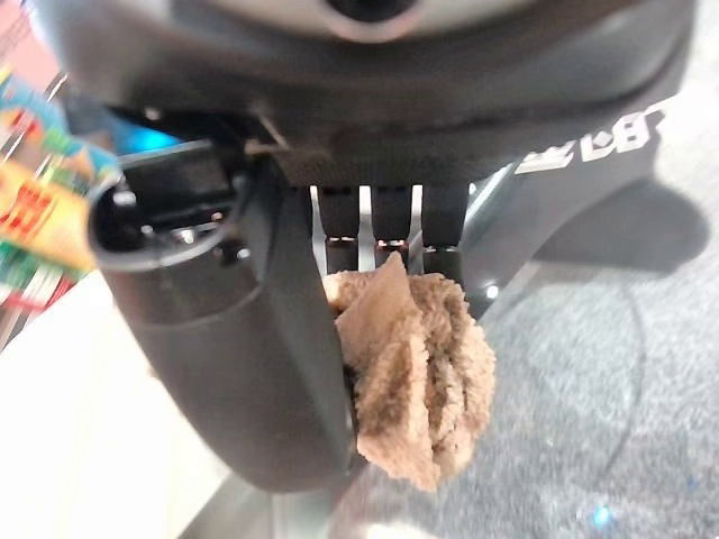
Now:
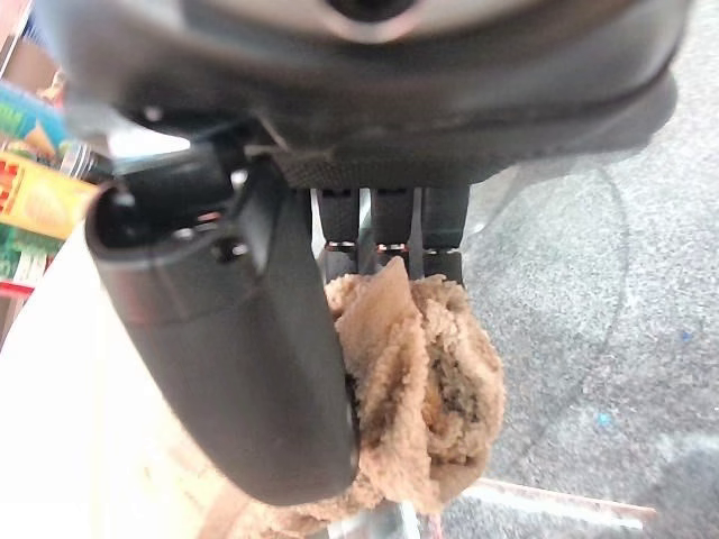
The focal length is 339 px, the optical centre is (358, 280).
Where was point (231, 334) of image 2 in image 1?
on the gripper
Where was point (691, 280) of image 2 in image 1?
[702, 425]
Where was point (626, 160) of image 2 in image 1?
[651, 283]
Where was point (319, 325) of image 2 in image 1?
on the gripper
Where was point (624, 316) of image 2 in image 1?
[628, 446]
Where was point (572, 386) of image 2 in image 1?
[564, 510]
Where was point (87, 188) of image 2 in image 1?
hidden
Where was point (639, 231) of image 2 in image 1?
[656, 361]
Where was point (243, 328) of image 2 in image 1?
on the gripper
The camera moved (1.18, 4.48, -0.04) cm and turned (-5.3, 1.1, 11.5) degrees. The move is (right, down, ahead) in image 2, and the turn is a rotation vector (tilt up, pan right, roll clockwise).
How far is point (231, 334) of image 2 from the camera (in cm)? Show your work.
In image 1: it moves with the camera, so can't triangulate
Depth by eye ≈ 6.0 cm
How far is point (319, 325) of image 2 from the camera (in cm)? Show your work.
In image 1: it moves with the camera, so can't triangulate
Depth by eye ≈ 7.2 cm
